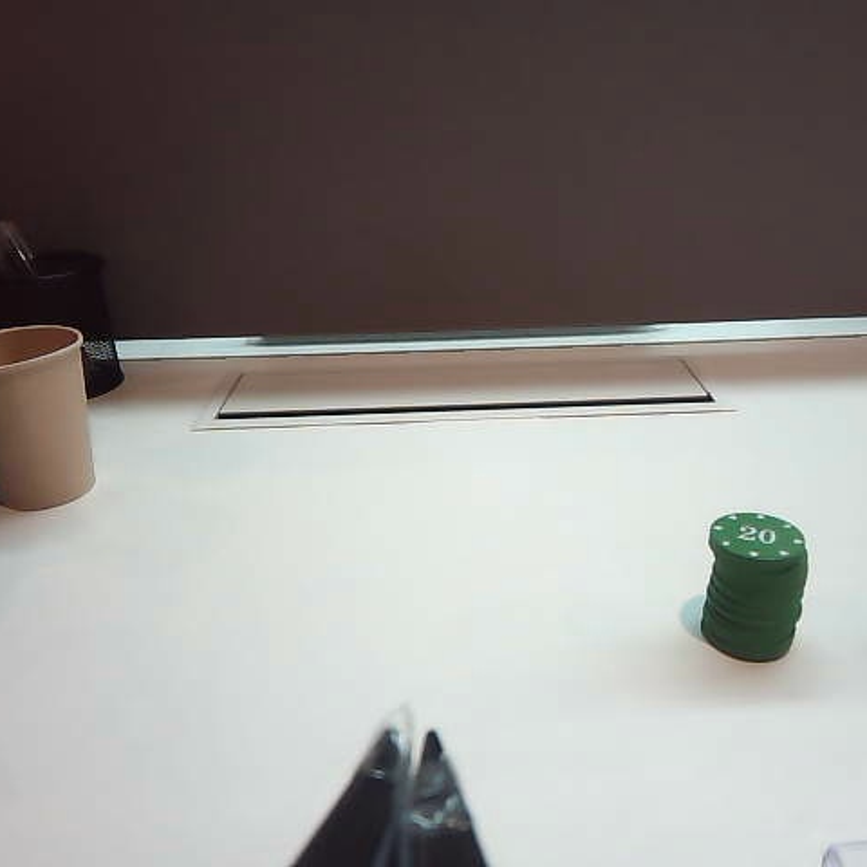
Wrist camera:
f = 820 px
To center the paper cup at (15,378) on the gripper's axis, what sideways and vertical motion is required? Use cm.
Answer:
24.1 left; 10.4 down
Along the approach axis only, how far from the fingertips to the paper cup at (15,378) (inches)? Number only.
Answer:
12.8
